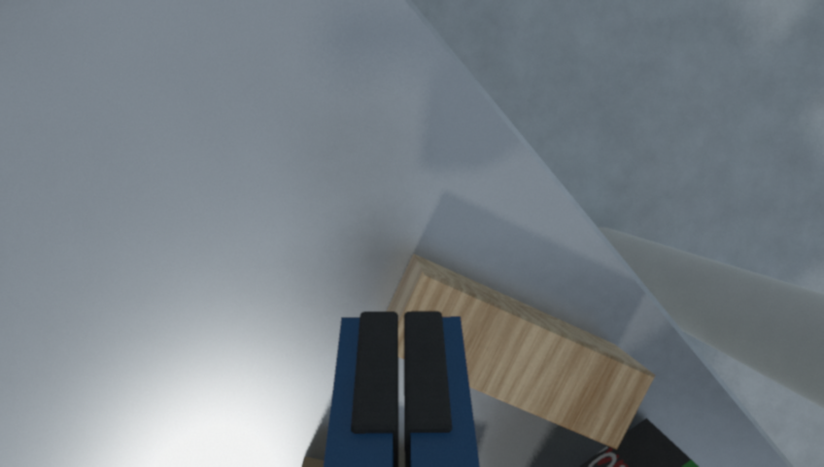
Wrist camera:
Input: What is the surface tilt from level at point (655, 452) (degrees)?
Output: 90°
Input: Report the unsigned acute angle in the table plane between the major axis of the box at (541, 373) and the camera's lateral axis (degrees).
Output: 25°
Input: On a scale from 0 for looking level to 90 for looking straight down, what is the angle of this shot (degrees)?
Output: 81°
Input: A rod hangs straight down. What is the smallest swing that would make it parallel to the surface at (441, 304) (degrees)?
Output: 90°
